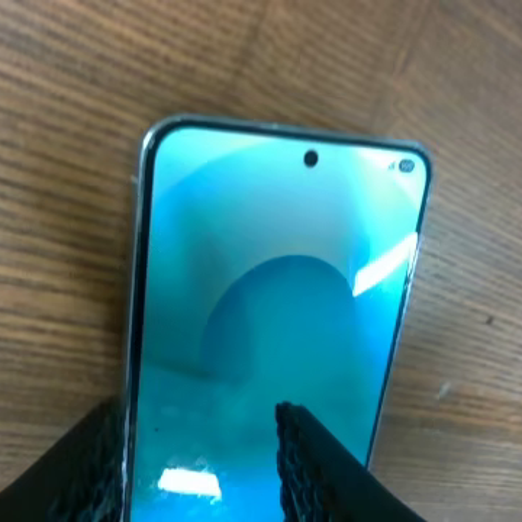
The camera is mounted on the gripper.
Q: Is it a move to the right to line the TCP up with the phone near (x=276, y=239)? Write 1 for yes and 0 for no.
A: 1
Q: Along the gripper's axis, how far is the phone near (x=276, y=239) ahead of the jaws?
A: 1.9 cm.
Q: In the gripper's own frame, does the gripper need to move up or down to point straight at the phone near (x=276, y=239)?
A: Up.
